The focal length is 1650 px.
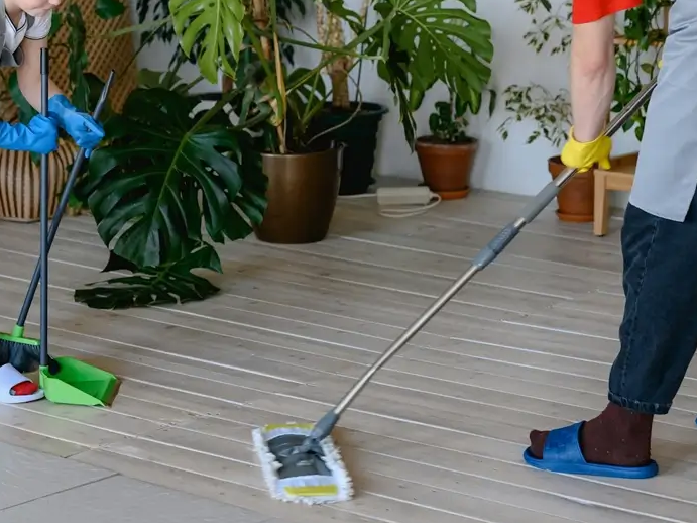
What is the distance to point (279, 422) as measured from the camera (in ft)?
12.4

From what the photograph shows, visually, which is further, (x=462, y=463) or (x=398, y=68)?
(x=398, y=68)

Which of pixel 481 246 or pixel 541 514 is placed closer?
pixel 541 514

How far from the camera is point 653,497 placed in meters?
3.32

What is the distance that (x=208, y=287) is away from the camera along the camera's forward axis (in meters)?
4.92

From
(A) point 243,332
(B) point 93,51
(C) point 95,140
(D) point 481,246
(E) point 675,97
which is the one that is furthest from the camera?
(B) point 93,51

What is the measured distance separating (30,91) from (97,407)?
30.9 inches

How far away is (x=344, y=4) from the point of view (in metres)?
5.94

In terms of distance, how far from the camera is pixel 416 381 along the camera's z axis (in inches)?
160

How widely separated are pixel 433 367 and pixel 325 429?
784 mm

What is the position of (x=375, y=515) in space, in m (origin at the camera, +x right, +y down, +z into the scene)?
(0.05, 0.49, 3.21)

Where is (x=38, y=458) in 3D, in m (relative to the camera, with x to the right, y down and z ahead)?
(-0.66, 0.42, 3.53)

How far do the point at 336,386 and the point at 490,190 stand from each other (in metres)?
2.59

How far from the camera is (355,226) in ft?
19.1

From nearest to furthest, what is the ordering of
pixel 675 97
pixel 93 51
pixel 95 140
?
pixel 675 97, pixel 95 140, pixel 93 51

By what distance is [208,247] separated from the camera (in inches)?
189

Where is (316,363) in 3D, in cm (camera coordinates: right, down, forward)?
(-8, 26, 423)

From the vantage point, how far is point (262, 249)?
546cm

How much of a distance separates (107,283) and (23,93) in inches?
43.1

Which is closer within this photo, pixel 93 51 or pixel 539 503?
pixel 539 503

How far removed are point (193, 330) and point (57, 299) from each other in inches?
20.5

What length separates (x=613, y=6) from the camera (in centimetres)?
303

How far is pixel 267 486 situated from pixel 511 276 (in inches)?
75.4
